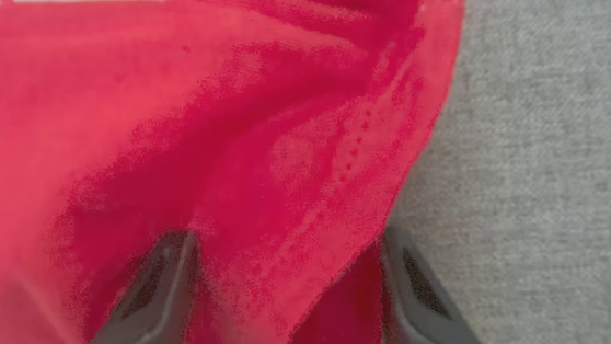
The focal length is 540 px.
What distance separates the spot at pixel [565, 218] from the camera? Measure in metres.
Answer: 0.10m
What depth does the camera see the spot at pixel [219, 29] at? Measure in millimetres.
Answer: 96mm
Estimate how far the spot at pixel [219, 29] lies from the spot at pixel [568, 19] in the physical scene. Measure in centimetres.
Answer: 6cm
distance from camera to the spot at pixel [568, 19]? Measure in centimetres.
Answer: 10cm
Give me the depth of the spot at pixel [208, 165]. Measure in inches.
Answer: 4in
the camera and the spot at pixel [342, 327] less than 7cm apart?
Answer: no
